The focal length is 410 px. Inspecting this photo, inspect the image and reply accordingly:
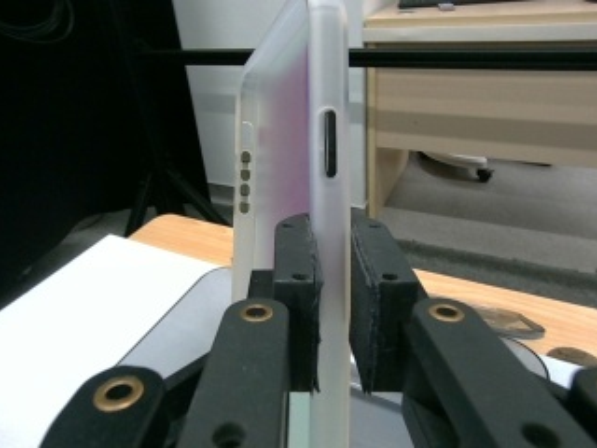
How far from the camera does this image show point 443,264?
1364mm

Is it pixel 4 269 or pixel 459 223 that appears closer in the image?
pixel 4 269

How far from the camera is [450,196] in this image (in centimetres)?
169.4

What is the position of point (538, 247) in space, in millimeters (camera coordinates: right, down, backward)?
(820, 80, -1389)

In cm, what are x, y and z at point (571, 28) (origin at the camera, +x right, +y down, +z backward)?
(65.8, -47.0, -97.5)

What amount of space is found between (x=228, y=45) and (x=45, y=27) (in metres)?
0.543

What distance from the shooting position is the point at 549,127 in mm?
1163

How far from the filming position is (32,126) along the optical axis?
1.169 m

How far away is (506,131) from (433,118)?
8.48 inches

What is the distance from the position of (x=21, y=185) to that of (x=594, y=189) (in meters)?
2.074

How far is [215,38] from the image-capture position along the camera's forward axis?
1.392m

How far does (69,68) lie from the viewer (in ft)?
3.988

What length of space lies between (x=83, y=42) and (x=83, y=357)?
116.5 centimetres

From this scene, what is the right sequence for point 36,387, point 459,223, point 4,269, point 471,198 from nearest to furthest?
1. point 36,387
2. point 4,269
3. point 459,223
4. point 471,198

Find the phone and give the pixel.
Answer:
[310, 159]

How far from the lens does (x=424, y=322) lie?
0.067 m

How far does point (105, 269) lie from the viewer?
1.600 ft

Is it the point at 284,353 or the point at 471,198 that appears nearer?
the point at 284,353
